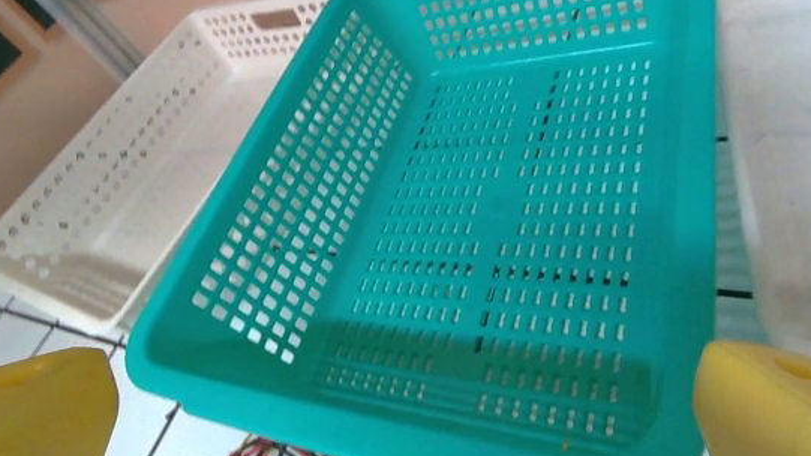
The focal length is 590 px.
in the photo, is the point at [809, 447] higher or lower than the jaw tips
lower

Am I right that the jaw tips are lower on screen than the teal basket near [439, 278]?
yes

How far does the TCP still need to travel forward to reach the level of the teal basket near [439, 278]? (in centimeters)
22.3 cm

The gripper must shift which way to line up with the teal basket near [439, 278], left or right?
right

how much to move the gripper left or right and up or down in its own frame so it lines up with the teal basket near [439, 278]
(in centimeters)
2.7 cm right, 15.5 cm down

